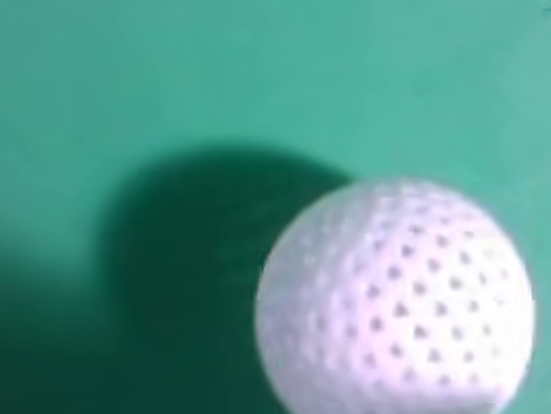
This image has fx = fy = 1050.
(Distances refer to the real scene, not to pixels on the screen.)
1. How far does the spot at column 236, row 355 sit from the spot at column 146, row 262?
2.3 centimeters.
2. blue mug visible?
No.
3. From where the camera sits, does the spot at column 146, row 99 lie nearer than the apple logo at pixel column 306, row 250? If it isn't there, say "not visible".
not visible
